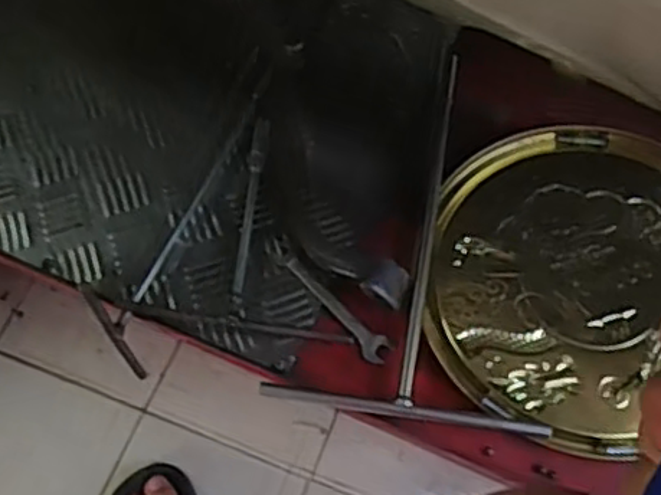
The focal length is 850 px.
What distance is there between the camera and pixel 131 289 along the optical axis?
0.644 metres

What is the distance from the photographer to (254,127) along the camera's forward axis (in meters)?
0.703

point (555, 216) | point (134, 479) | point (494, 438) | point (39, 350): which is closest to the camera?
point (494, 438)

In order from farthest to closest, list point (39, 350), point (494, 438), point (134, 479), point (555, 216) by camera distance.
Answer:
point (39, 350)
point (134, 479)
point (555, 216)
point (494, 438)

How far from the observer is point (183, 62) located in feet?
2.425

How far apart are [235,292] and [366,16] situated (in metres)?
0.295

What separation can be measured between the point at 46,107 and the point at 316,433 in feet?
1.432

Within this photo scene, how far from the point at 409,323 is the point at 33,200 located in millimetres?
323

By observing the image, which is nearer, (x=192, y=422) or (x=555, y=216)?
(x=555, y=216)

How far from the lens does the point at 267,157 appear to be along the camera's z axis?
695mm

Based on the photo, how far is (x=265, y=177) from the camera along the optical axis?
0.686 meters

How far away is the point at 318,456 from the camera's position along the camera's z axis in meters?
0.911

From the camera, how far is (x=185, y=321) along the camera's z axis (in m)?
0.642

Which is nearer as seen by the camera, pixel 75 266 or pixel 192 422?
pixel 75 266

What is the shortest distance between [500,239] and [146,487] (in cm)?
47.0

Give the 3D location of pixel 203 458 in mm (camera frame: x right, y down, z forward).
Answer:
(-135, 226, 911)

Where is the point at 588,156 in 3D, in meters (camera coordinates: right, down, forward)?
(0.209, -0.074, 0.688)

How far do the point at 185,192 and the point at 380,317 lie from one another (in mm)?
190

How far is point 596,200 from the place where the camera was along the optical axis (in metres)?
0.668

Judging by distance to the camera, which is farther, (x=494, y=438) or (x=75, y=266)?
(x=75, y=266)

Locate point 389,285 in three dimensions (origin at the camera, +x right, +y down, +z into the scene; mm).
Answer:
(42, 27, 611)

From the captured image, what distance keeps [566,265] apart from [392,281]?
0.138m

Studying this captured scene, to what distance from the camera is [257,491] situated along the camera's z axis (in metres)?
0.885
